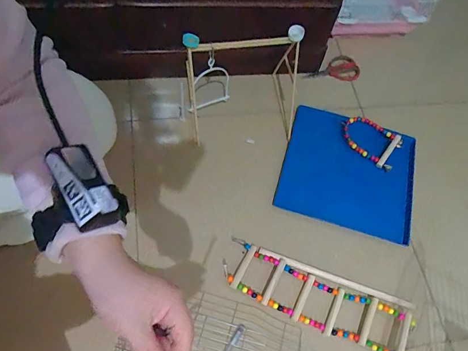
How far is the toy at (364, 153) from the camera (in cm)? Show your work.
Opposite edges: (344, 121), (399, 148)
Physical size ≈ 15.4 cm
Size in the image = sqrt((399 - 344)^2 + (148 - 121)^2) = 61 px
Focal length ≈ 340 px
Depth = focal length * physical size / size in the image = 340 * 15.4 / 61 = 85.8 cm
